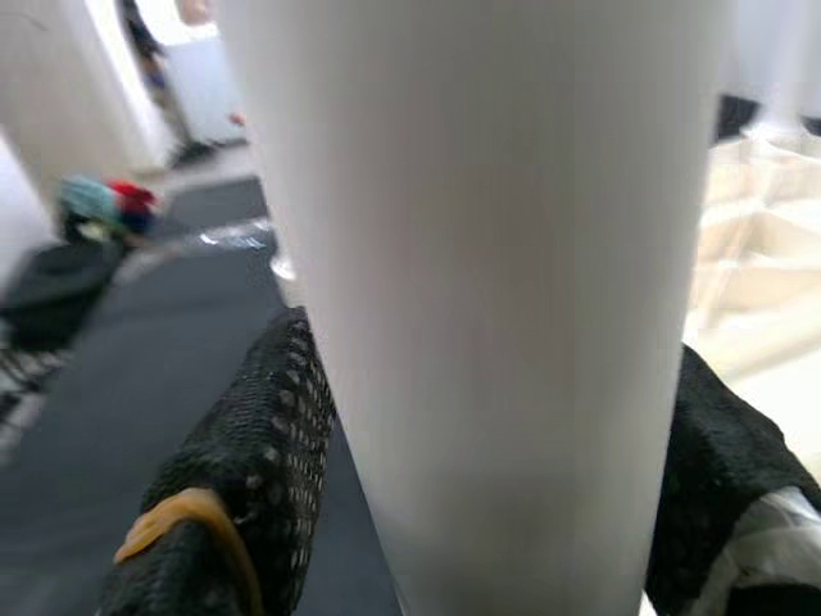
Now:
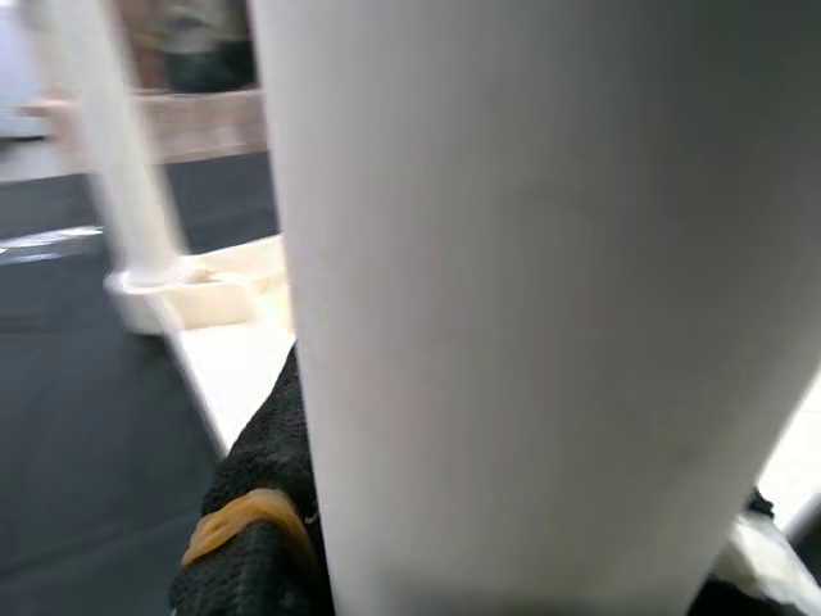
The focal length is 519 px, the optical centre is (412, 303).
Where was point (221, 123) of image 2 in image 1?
hidden
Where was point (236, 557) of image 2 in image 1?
on the gripper
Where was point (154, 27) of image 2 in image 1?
hidden
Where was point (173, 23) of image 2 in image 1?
hidden
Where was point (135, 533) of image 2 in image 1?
hidden
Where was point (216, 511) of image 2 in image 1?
on the gripper
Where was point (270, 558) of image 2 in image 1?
on the gripper
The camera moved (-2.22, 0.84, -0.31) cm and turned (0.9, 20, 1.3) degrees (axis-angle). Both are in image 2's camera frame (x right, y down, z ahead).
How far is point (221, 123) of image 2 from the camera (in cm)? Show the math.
Match in image 1: hidden, so can't triangulate
Depth by eye ≈ 100.3 cm
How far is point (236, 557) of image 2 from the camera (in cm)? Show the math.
Match in image 1: it moves with the camera, so can't triangulate
Depth by eye ≈ 6.4 cm
